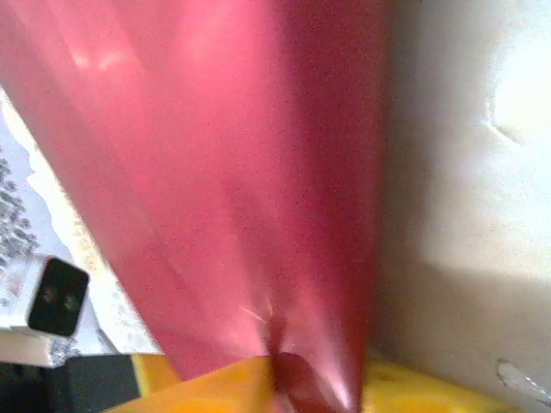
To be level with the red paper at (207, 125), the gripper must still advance 0.026 m.
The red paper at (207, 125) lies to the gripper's left.
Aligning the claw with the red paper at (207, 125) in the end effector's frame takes 0.025 m left and 0.055 m up.
